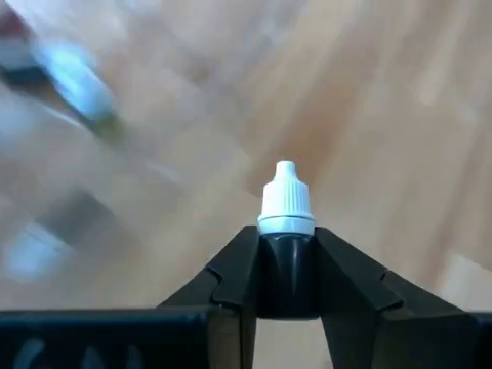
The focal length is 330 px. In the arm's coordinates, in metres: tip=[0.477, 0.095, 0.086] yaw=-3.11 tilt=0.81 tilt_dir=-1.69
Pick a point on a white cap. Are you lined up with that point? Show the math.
White cap: at (287, 195)
Going straight down, the gripper lands at: (292, 245)
Error right in the picture ≈ -0.005 m
Error up in the picture ≈ 0.012 m
Picture right, in the arm's axes = (cos(yaw), sin(yaw)) = (cos(-3.11), sin(-3.11)) = (-1.000, -0.032)
Picture up, in the arm's axes = (-sin(yaw), cos(yaw)) = (0.032, -1.000)
Move = error right × picture right + error up × picture up = -0.005 × (-1.000, -0.032) + 0.012 × (0.032, -1.000) = (0.005, -0.012) m
Target = tip + move = (0.477, 0.095) + (0.005, -0.012) = (0.482, 0.083) m
Length of the move = √(0.005² + (-0.012)²) = 0.013 m
Lined up (within 0.02 m)? 0.013 < 0.02, so yes
